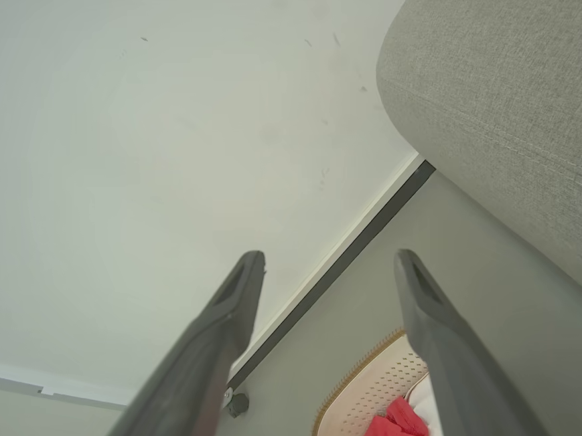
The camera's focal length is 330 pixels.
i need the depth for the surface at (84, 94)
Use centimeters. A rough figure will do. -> 59
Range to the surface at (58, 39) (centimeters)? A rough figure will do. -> 55
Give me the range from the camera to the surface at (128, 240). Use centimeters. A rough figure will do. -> 74
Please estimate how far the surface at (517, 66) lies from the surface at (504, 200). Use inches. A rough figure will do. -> 4
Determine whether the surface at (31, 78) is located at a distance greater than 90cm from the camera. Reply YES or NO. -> NO.
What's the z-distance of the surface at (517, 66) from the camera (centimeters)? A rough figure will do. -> 21
